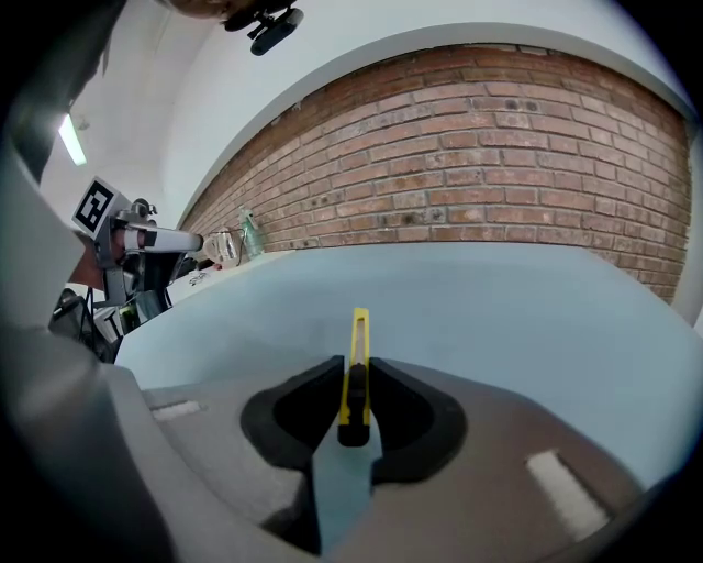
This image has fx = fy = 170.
1. What's the depth to the spot at pixel <208, 315>?
29.5 cm
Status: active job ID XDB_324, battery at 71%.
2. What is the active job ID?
The active job ID is XDB_324.
3. What's the depth to the spot at pixel <400, 190>?
49.9 cm
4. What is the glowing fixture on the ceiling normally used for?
Lighting the room
5. The yellow utility knife at <357, 341> closer than the spot at pixel <415, 340>?
yes
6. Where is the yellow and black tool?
Between the gripper's black fingers
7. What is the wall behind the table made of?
Reddish-brown brick
8. how far is the spot at pixel <397, 348> from the yellow utility knife at <357, 341> in real life
6.6 cm
